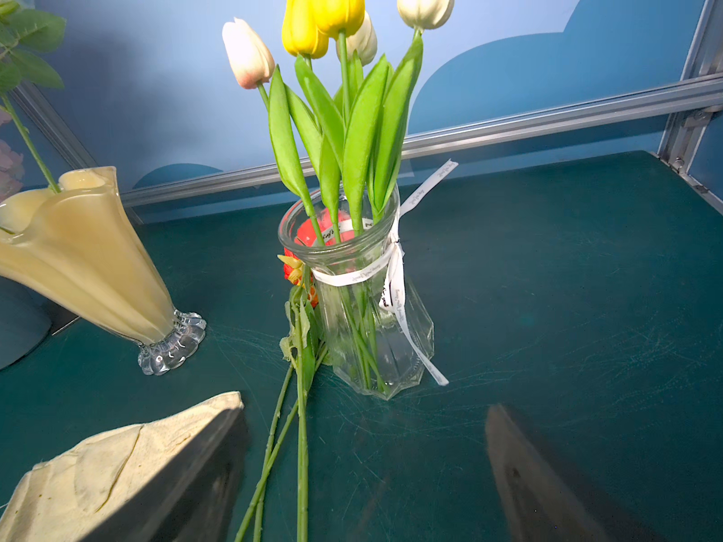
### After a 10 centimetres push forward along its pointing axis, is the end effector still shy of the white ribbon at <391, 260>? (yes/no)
yes

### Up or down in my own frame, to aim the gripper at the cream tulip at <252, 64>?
In the gripper's frame, the vertical direction toward the cream tulip at <252, 64> is up.

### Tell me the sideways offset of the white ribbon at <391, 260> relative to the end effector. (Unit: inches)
It's 0.9 inches to the right.

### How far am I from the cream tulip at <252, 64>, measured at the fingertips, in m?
About 0.258 metres from the cream tulip at <252, 64>.

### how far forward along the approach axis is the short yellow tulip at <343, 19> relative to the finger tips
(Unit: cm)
17.5 centimetres more.

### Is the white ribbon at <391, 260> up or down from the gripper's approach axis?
In the gripper's frame, pointing straight at the white ribbon at <391, 260> requires the gripper to move down.

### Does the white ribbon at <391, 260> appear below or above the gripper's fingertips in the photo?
The white ribbon at <391, 260> appears above the gripper's fingertips in the photo.

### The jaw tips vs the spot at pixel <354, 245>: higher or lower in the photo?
The jaw tips are lower in the photo.

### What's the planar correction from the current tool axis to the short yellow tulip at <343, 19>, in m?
It's 0.013 metres to the left and 0.128 metres up.

